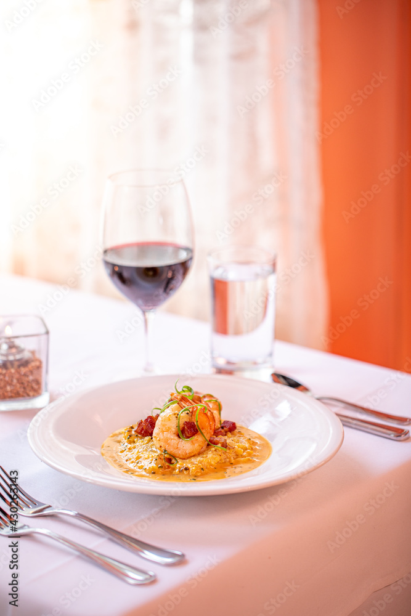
The span of the shrimp near (x=171, y=430) from edge to edge is 2.0in.
The physical width of the red wine comes out to 3.4in.
